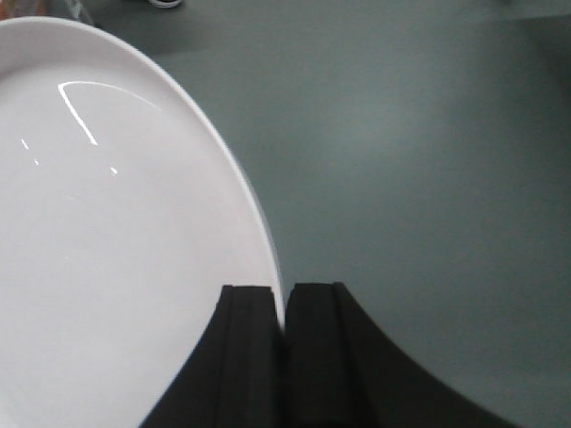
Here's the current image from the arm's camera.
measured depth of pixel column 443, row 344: 43 in
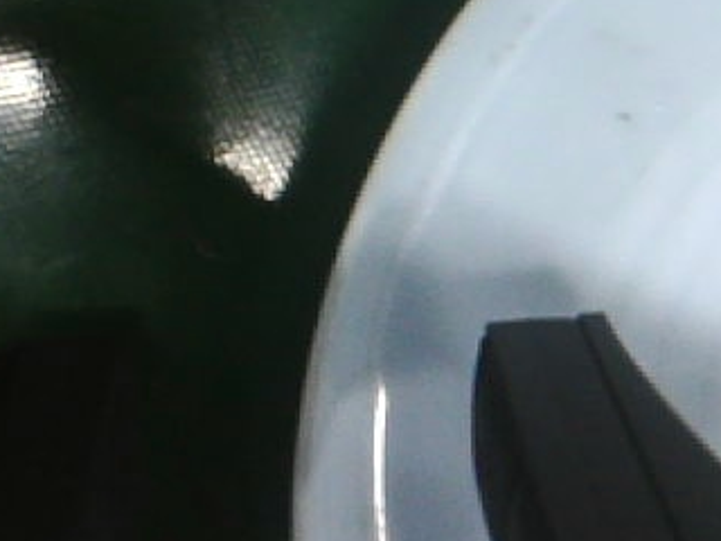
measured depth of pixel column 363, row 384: 5 in
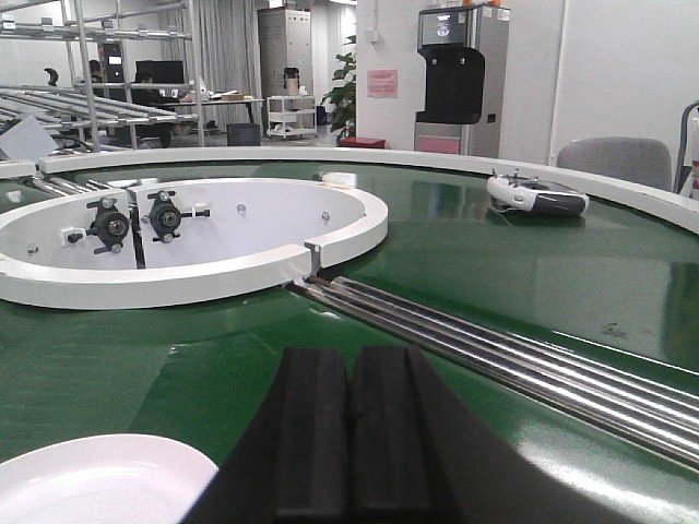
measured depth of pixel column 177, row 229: 44 in
